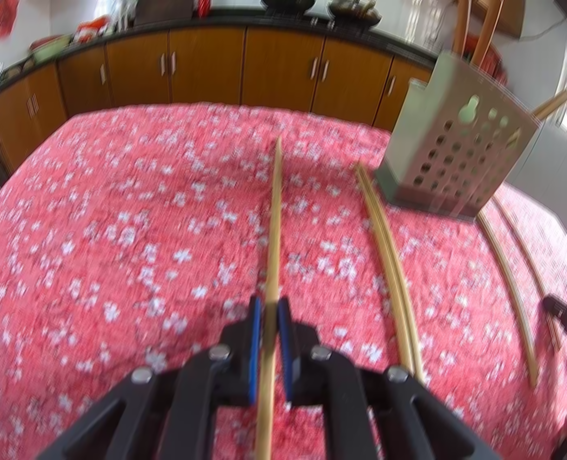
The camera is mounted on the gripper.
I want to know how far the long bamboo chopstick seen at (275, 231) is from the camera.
The depth is 6.3in.
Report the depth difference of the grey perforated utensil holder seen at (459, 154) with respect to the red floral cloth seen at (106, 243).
Looks like 1.2in.
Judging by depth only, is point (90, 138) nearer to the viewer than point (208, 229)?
No
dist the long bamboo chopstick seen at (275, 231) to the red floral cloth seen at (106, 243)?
4.6in
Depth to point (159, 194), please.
Approximately 6.9in.
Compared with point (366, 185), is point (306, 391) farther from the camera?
No
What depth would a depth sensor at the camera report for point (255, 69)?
Estimated at 41.9in.
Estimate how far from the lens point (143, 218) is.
About 6.2in from the camera.
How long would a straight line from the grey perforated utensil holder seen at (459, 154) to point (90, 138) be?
They're about 15.4in apart.
